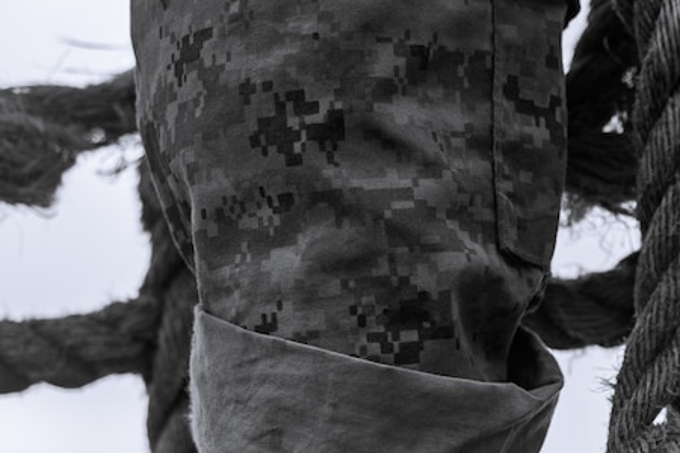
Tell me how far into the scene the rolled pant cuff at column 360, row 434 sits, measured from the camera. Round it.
About 1.3 m from the camera.
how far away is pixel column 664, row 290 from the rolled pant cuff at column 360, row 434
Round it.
Approximately 0.2 m.
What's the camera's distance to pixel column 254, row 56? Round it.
The camera is 1.3 m from pixel column 254, row 56.
